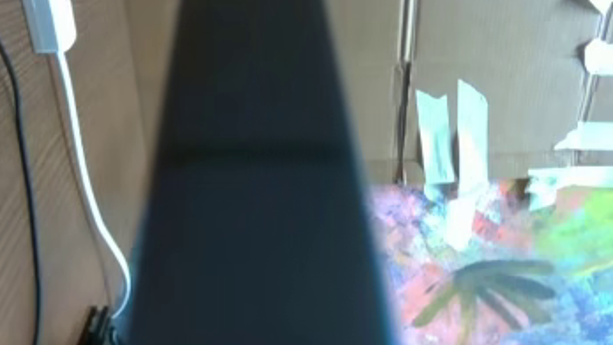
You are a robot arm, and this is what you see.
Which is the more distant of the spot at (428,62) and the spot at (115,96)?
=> spot at (428,62)
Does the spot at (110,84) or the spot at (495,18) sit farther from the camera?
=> spot at (495,18)
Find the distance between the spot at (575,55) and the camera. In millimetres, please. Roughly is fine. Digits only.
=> 996
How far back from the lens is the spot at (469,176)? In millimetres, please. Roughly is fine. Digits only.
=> 1072
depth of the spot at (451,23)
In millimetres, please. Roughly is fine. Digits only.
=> 947
